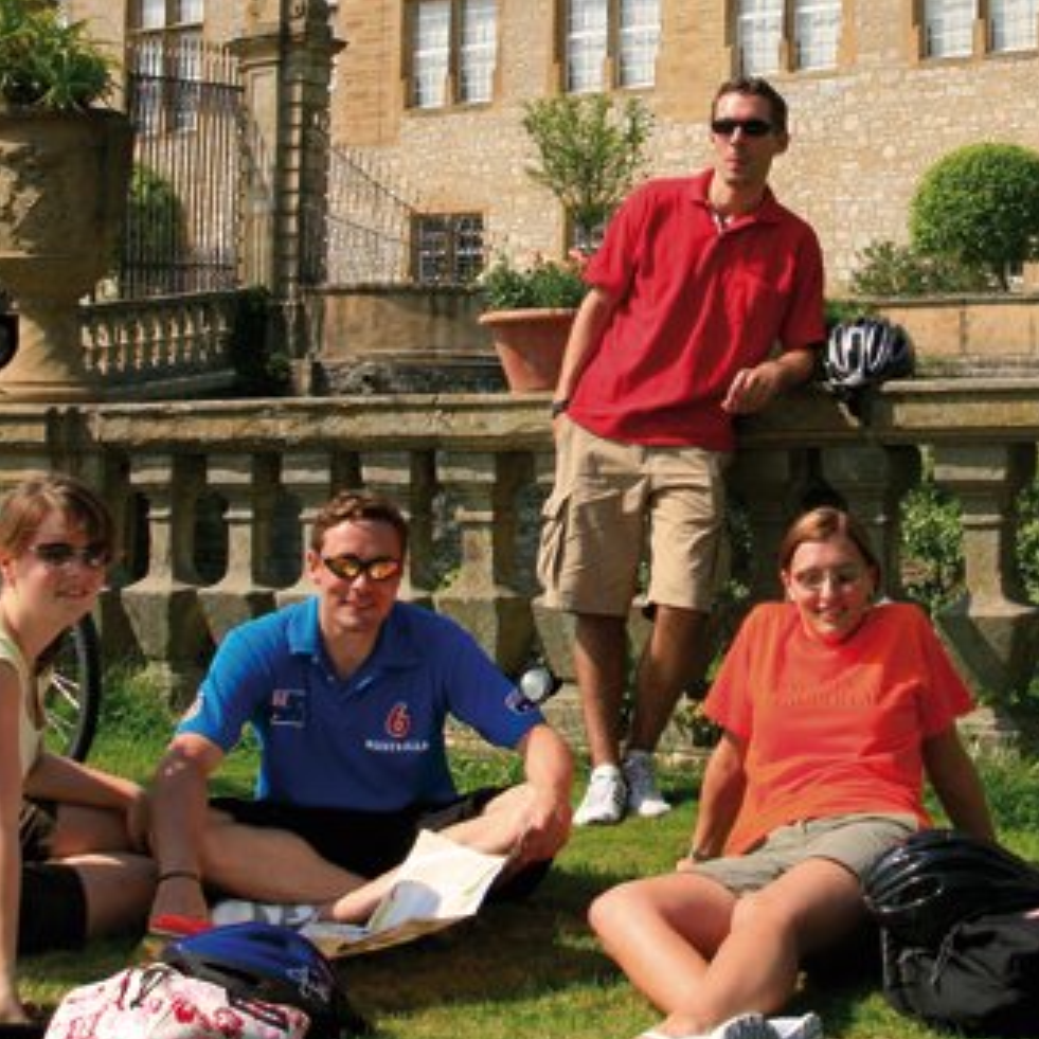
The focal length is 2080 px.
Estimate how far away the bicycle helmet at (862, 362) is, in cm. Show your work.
Endpoints: (859, 315), (858, 411)
True size ≈ 24.5 cm
Size in the image = √((859 - 858)² + (411 - 315)²) = 96 px
Distance from the camera = focal length × true size / size in the image = 2080 × 24.5 / 96 = 530.8 cm
